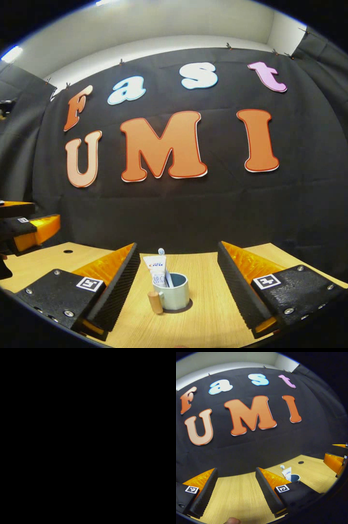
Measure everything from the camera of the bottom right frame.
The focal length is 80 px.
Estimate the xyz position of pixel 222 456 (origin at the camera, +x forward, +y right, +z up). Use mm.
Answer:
(319, -183, -104)

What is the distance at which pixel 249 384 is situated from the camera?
1.122ft

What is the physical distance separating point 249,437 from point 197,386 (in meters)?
0.541

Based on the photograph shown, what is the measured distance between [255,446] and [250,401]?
10.05 inches

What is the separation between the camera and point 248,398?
0.345 meters

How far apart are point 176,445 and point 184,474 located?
9.44 inches

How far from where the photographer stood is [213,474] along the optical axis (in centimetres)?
9.5

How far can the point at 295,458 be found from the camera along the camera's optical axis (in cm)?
41.2

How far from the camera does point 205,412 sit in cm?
29.0

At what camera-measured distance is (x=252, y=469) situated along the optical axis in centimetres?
35.4

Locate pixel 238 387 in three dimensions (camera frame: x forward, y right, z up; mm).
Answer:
(327, -101, 321)

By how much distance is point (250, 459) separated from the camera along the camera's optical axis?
351 mm

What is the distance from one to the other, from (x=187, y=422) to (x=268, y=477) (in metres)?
0.469

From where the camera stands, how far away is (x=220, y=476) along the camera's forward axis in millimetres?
310

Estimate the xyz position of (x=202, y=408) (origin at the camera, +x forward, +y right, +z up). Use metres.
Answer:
(0.285, -0.295, 0.186)

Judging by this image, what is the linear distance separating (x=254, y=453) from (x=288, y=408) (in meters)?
0.354

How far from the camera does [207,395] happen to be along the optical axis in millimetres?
291

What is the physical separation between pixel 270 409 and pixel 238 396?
0.180 metres
